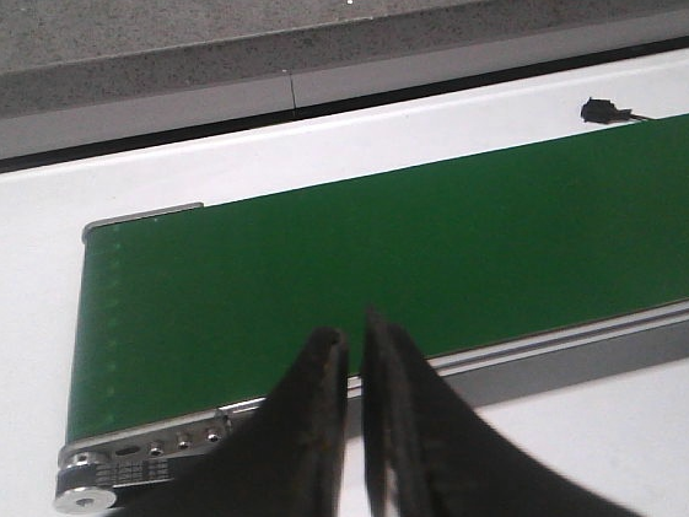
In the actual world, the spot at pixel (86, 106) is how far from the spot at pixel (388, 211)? Straight line: 300 mm.
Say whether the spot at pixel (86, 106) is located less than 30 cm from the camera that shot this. No
